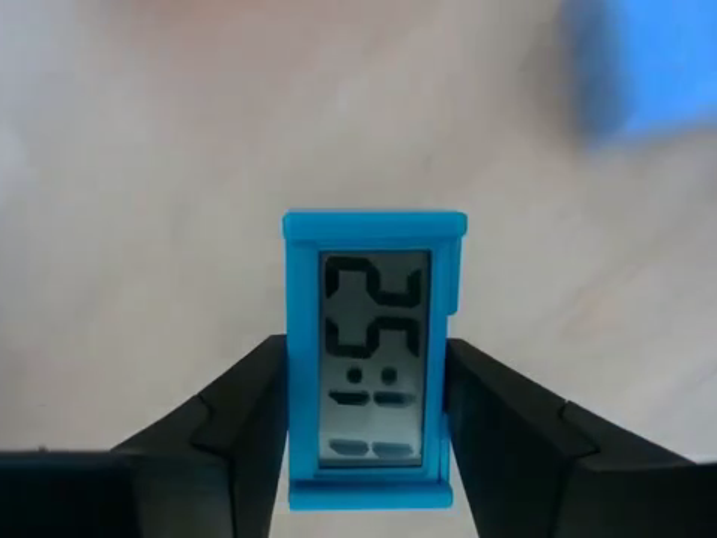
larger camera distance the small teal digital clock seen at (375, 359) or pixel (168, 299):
pixel (168, 299)
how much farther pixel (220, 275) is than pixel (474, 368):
5.9 centimeters
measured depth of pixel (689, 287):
15.4 centimeters
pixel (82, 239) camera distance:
14.6 centimeters
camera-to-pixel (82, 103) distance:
14.5 centimeters
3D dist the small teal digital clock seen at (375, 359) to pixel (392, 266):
1.9 centimeters
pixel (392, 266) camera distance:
9.3 centimeters
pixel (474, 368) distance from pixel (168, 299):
10.0 centimeters
